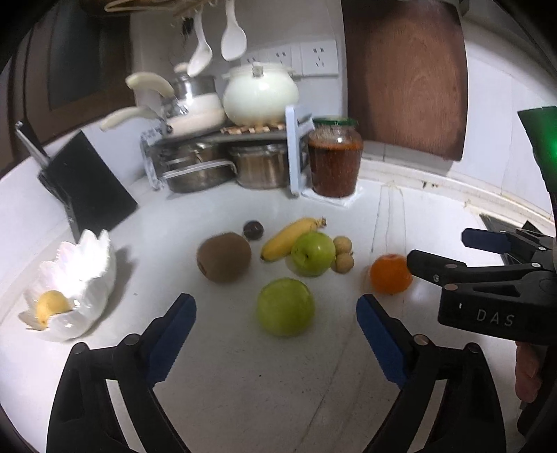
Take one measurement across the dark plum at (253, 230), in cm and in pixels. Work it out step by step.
Real span: about 3.0 cm
Opposite edges: (242, 230), (264, 230)
Span in pixels = 264 - 242 = 22 px
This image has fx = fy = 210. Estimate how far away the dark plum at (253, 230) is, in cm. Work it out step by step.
Distance = focal length * real span / span in pixels = 210 * 3.0 / 22 = 28.6 cm
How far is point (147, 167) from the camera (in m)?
0.46
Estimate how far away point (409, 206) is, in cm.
34.8
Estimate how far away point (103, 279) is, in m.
0.18
